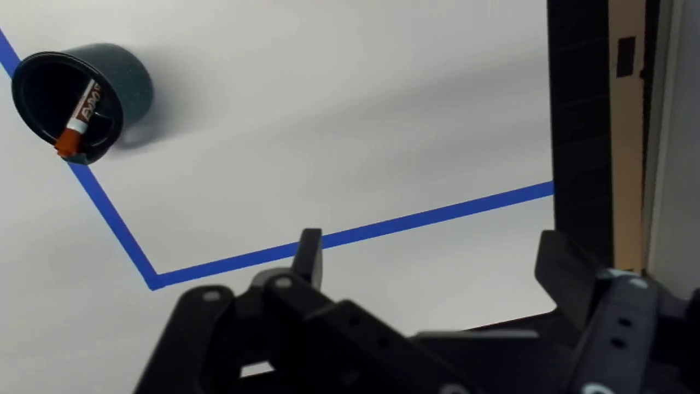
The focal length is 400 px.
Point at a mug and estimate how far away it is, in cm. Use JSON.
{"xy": [125, 76], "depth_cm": 42.5}
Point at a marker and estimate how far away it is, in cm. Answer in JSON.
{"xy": [87, 106], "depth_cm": 42.0}
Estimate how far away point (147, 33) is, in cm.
45.2
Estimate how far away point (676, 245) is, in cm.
157.6
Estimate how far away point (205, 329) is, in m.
0.09
